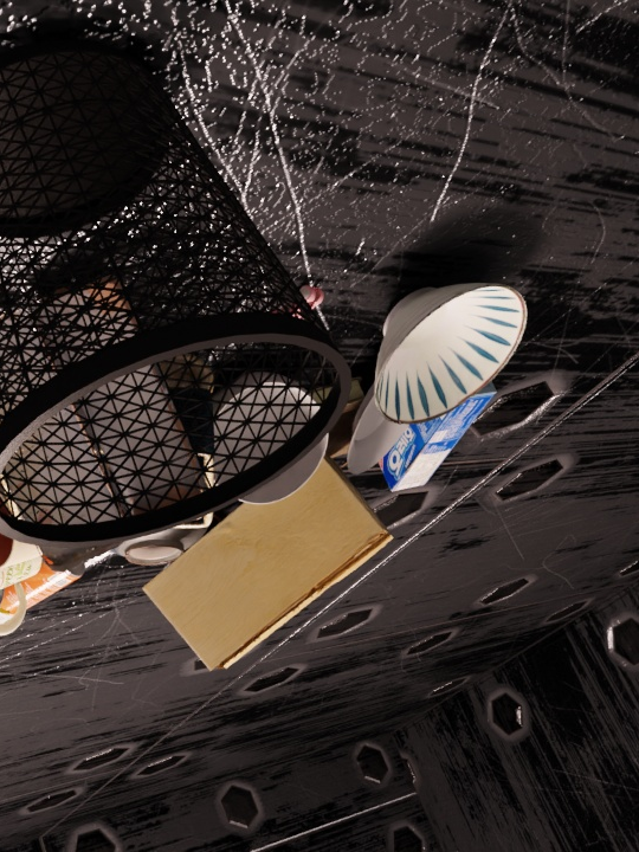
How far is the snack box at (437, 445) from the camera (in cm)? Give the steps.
Edge pixels: (488, 387), (405, 490)
Physical size: about 16.3 cm
Size in the image = sqrt((488 - 405)^2 + (490 - 387)^2) = 132 px
Focal length: about 1090 px
Depth = focal length * physical size / size in the image = 1090 * 16.3 / 132 = 134.6 cm
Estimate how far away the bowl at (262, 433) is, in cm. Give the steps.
Edge pixels: (265, 372), (265, 503)
Physical size: about 13.4 cm
Size in the image = 503 - 372 = 131 px
Depth = focal length * physical size / size in the image = 1090 * 13.4 / 131 = 111.5 cm
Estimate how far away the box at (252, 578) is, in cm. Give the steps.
Edge pixels: (177, 633), (357, 493)
Physical size: about 25.4 cm
Size in the image = sqrt((357 - 177)^2 + (633 - 493)^2) = 228 px
Depth = focal length * physical size / size in the image = 1090 * 25.4 / 228 = 121.4 cm
